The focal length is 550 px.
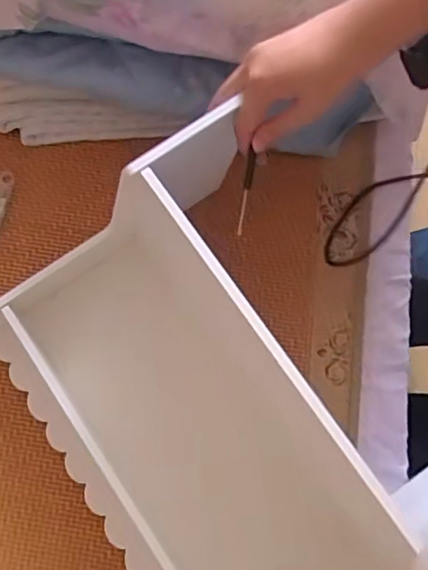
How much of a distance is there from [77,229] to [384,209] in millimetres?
332

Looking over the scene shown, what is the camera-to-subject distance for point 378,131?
0.634m

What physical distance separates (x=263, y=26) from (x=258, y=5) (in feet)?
0.064

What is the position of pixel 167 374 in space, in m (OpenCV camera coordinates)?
(-0.048, 0.086, 0.529)

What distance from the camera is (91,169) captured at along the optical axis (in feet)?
1.944

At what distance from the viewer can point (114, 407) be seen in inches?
20.59

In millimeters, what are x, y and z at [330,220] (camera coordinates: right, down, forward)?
(119, -71, 625)

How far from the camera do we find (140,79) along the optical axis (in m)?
0.512

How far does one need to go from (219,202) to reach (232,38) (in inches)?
7.47

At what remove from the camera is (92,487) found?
514 mm

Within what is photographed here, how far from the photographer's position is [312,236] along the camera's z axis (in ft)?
2.040

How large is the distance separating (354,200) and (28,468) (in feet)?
1.455

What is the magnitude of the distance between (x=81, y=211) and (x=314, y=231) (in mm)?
253

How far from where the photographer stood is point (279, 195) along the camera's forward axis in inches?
24.34

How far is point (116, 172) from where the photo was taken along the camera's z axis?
0.598 meters

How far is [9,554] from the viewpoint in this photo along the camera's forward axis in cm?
51.3

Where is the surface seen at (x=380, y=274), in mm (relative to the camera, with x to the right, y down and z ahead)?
(165, -12, 617)
